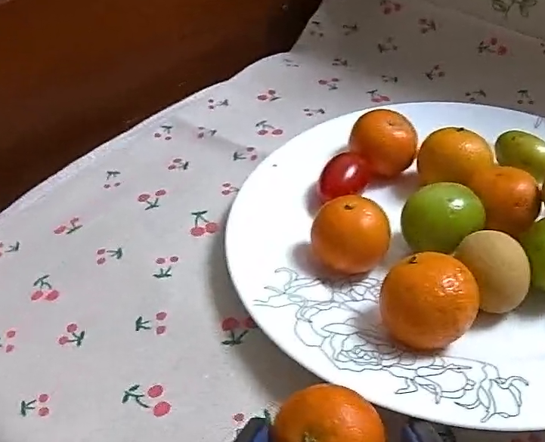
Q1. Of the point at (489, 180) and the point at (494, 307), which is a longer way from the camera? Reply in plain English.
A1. My answer is the point at (489, 180).

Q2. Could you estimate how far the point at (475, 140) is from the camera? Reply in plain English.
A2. The point at (475, 140) sits about 0.235 m away.

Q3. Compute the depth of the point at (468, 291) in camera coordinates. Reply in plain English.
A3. Somewhere near 0.168 m.

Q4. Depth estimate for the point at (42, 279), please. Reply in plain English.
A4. The depth is 0.233 m.

